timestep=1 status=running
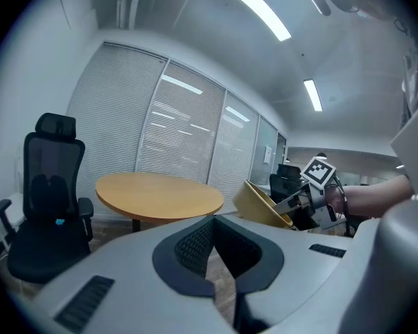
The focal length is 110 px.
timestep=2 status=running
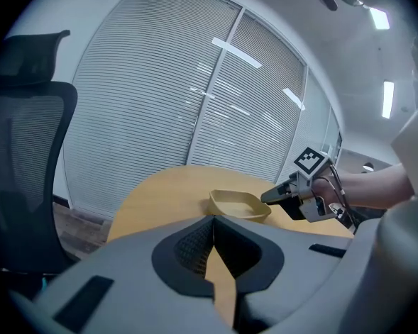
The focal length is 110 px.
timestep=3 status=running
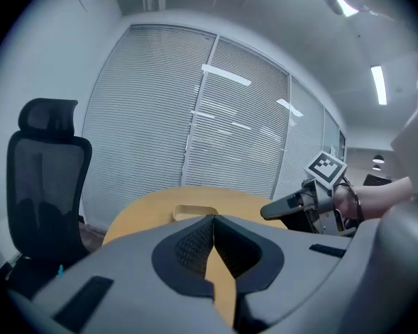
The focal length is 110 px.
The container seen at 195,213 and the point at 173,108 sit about 0.91 metres from each other.
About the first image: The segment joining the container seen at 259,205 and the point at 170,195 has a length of 0.68 metres.
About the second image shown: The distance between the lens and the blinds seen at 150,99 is 0.64 metres.
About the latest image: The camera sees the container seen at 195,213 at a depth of 0.47 metres.
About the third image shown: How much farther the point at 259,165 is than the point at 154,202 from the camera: 0.70 metres.
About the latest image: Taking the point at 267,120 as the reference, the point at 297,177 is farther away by 0.27 metres.
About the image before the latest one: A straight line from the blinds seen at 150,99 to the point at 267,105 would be 1.07 metres long.
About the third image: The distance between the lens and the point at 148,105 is 0.84 metres.
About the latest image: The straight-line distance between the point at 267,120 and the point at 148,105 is 1.31 metres.
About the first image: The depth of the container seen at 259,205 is 0.18 metres.
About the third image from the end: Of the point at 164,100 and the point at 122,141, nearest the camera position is the point at 122,141.
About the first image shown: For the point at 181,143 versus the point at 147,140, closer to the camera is the point at 147,140.
